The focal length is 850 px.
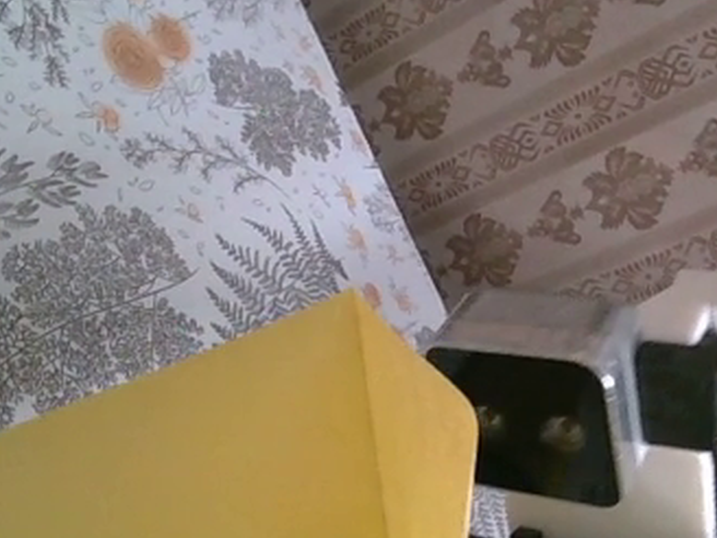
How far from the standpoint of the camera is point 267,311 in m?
0.515

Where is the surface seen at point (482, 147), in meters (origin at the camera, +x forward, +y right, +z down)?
(0.716, 0.105, -0.101)

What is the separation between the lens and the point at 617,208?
2.196 feet

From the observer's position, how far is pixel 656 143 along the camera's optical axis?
64.3 cm

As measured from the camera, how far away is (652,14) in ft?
2.054

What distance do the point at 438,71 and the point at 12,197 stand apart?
41.0 centimetres

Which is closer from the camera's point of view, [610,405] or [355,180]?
[610,405]

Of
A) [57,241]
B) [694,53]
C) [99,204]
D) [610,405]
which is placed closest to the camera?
[610,405]

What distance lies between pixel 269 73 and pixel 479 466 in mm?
470

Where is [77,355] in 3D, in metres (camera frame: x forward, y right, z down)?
(0.399, -0.127, 0.040)

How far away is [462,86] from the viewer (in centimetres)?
71.4

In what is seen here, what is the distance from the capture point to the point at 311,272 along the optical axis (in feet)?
1.850

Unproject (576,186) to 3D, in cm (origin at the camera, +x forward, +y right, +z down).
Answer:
(68.2, 17.7, -6.6)

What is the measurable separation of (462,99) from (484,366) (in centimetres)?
57.1

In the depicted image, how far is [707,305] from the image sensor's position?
169mm

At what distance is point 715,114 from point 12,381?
1.663ft

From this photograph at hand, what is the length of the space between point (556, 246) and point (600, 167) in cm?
7.5

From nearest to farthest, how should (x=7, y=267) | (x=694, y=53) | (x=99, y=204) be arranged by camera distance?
(x=7, y=267) < (x=99, y=204) < (x=694, y=53)

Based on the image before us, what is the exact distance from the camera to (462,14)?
70.0 cm

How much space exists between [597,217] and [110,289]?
40.5 cm

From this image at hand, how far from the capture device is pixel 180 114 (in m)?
0.519

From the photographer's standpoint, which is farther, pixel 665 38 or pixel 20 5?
pixel 665 38

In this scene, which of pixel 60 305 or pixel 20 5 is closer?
pixel 60 305
